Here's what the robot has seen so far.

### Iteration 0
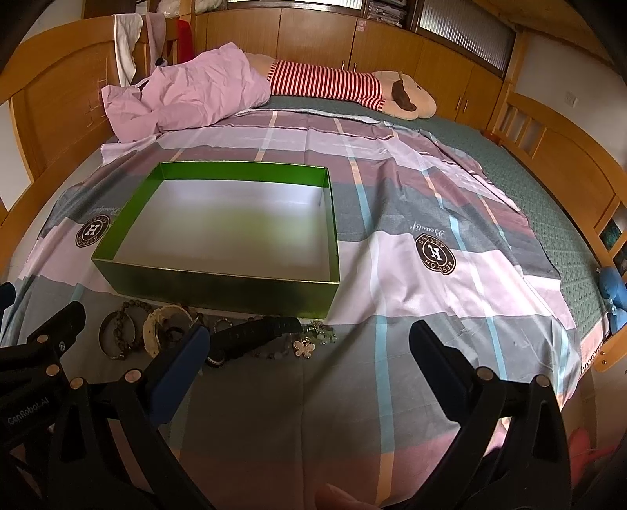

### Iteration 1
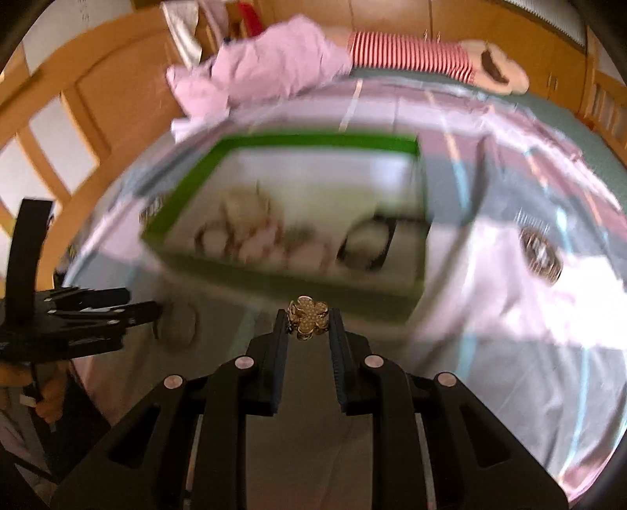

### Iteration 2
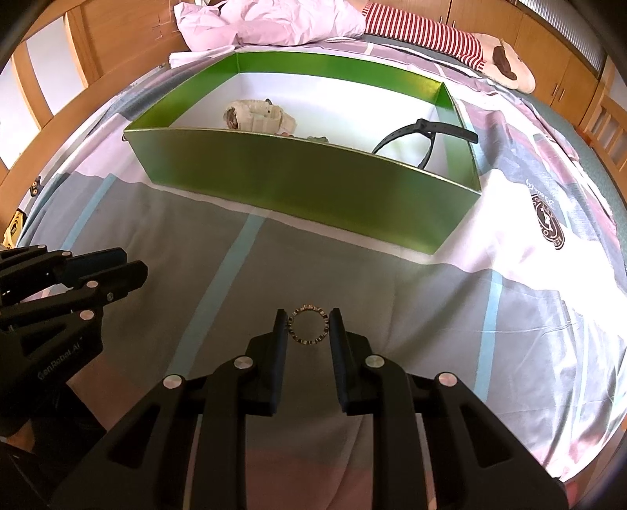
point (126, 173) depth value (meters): 0.21
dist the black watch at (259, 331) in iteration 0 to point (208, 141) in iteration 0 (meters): 0.52
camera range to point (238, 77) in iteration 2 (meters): 0.26
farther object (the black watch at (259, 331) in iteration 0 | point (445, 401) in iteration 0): black watch at (259, 331) in iteration 0
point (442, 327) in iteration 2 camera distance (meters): 0.14
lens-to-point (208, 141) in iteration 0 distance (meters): 0.52
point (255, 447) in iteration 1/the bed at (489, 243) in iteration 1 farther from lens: bed at (489, 243) in iteration 1
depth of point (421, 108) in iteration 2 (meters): 0.23
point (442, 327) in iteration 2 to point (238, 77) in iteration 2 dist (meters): 0.37
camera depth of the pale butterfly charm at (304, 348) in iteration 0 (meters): 0.23
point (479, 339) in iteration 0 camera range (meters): 0.26
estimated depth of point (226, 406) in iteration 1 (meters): 0.05
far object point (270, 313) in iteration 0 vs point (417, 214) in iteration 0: point (417, 214) in iteration 0
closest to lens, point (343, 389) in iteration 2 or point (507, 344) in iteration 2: point (343, 389) in iteration 2
